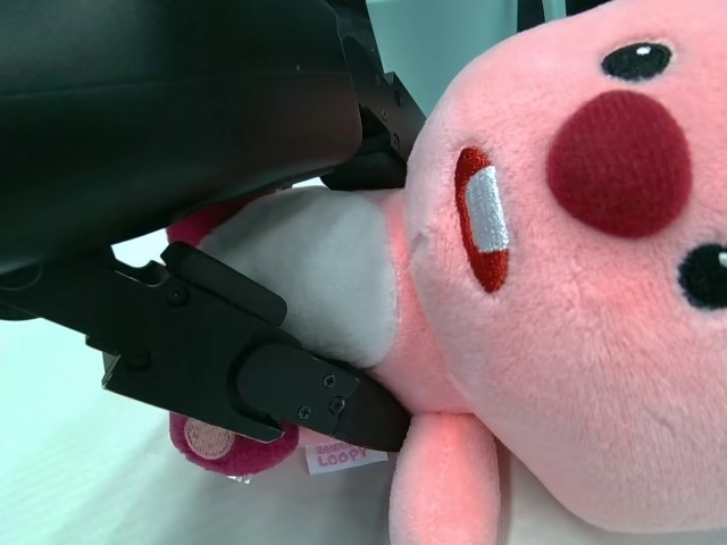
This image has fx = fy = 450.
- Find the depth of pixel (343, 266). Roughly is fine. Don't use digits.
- nine centimetres
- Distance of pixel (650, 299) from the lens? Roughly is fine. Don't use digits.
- seven centimetres
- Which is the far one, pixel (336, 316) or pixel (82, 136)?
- pixel (336, 316)
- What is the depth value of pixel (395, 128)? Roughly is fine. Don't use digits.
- twelve centimetres
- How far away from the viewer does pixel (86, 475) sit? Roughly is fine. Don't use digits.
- fifteen centimetres
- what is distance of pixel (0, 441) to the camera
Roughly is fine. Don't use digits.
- seventeen centimetres
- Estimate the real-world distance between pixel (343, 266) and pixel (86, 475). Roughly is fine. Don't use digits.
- twelve centimetres
